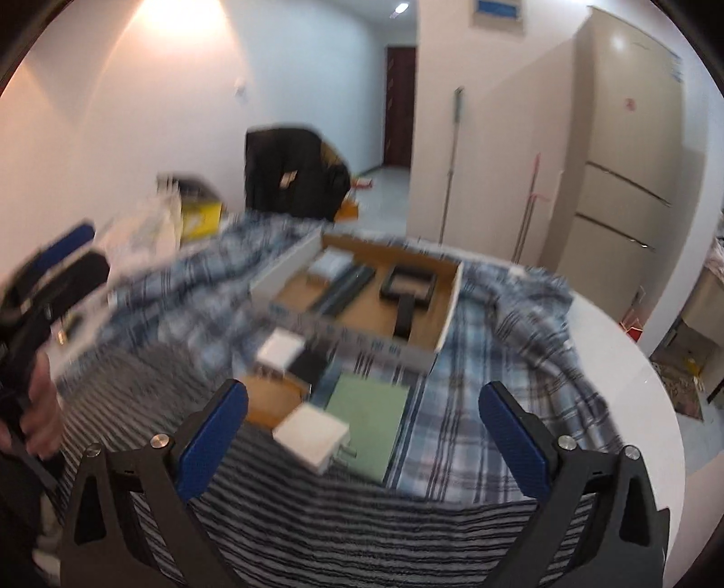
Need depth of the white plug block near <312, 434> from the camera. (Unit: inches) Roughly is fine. Its depth is about 8 in.
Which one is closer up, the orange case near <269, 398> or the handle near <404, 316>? The orange case is closer.
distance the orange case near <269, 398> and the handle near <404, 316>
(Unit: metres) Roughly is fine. It comes to 0.17 m.
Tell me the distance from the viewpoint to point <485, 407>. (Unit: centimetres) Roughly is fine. Close to 10 cm.
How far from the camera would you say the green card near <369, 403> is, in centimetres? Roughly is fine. Around 25 cm.
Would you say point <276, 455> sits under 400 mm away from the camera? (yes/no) Yes.
